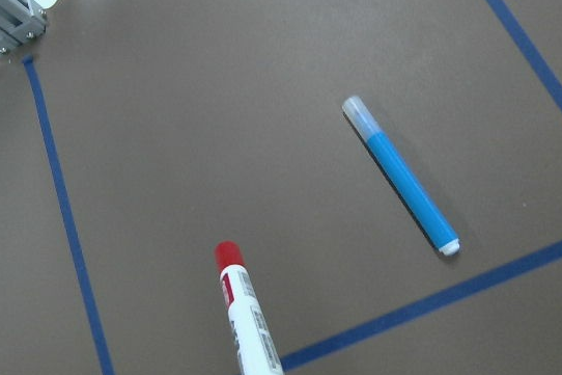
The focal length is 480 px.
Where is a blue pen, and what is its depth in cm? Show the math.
Position in the image: (443, 236)
Endpoints: (346, 100), (454, 252)
Span in the image = √((454 - 346)² + (252 - 100)²) = 186 px
True span ≈ 13.6 cm
Depth = focal length × true span / span in the image = 480 × 13.6 / 186 = 35.1 cm
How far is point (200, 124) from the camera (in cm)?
42.1
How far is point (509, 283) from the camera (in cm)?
32.1
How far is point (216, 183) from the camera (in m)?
0.401
